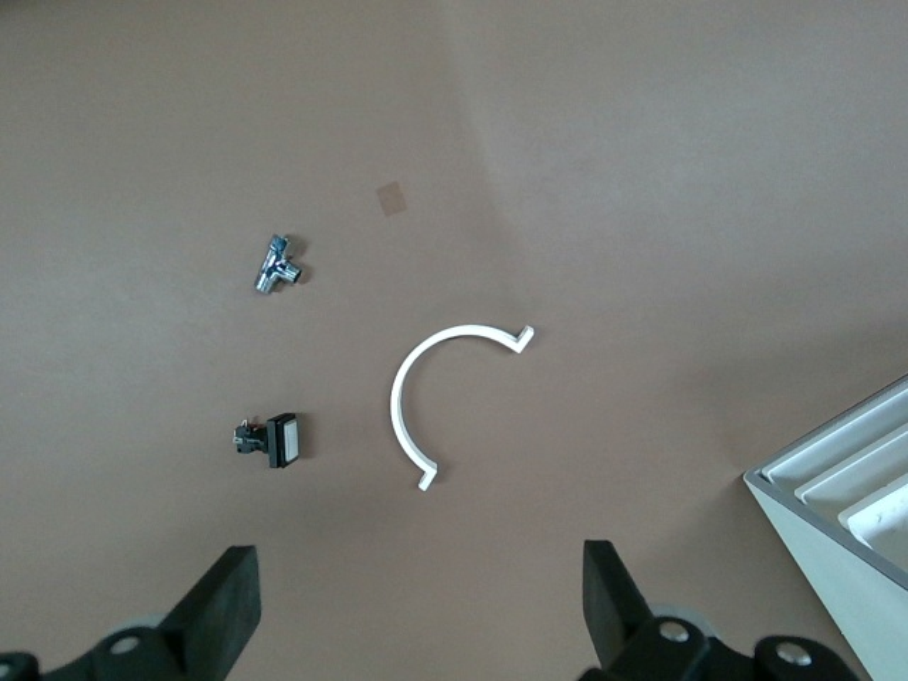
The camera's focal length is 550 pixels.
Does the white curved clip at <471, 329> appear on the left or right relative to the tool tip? Right
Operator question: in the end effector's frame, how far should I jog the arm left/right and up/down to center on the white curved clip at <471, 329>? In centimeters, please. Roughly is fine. 2 cm right / 4 cm up
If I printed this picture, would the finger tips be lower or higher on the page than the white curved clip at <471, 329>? Lower
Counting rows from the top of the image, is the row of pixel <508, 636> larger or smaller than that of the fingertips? Larger
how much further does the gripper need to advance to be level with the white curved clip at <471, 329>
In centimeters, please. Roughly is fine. Around 40 cm
